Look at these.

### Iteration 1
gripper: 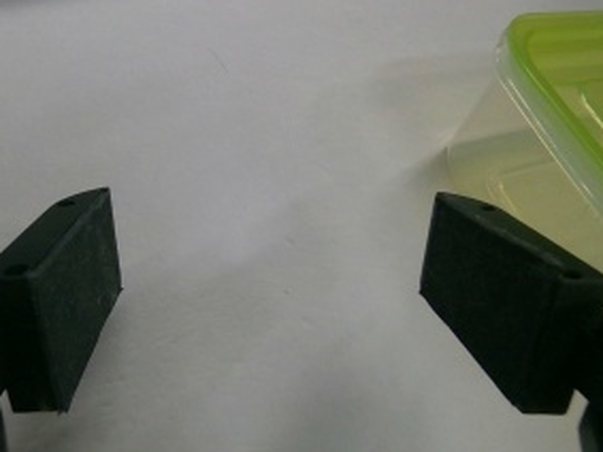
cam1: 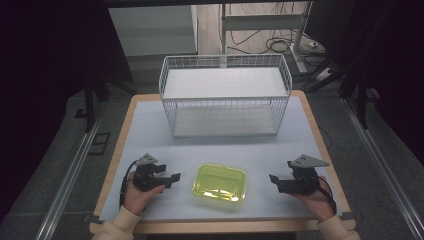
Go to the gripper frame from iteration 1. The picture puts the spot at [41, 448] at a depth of 9.1 cm.

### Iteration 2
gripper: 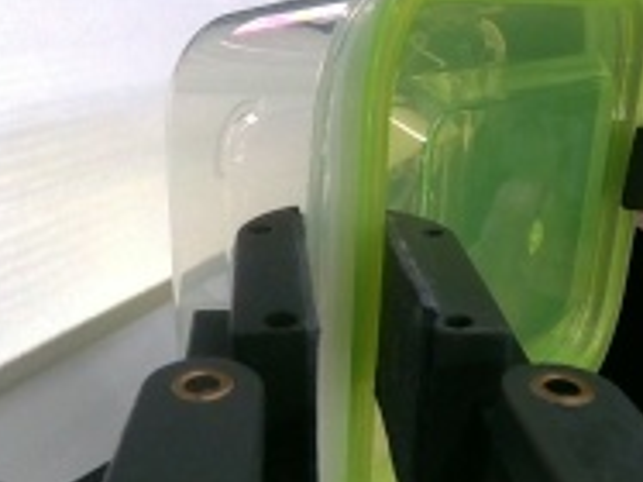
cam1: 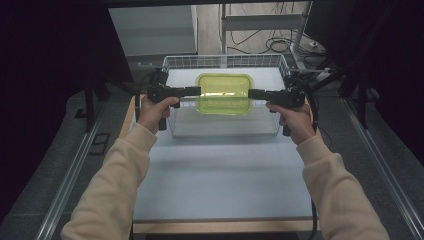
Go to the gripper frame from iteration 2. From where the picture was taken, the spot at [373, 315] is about 10.4 cm away.
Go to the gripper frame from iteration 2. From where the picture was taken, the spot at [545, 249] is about 22.3 cm away.
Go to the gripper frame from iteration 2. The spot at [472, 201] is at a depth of 19.8 cm.
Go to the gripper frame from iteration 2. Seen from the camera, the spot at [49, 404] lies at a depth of 36.0 cm.
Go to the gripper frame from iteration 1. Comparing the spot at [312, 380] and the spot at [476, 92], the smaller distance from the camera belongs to the spot at [312, 380].
